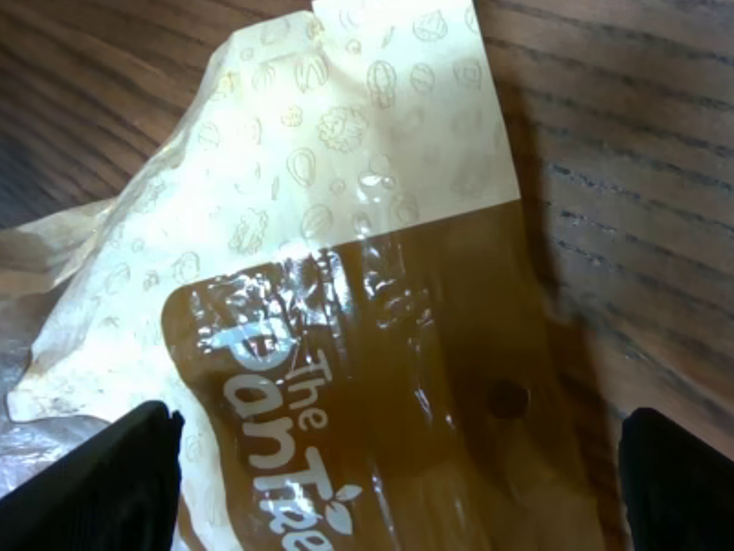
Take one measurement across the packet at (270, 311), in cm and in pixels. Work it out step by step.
Actual size ~ 10.3 cm
Opposite edges: (28, 370), (524, 251)
Size in pixels = sqrt((524 - 28)**2 + (370 - 251)**2) = 510 px
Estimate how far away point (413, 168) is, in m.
0.102
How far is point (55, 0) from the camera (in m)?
0.164
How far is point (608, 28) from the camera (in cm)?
11.2
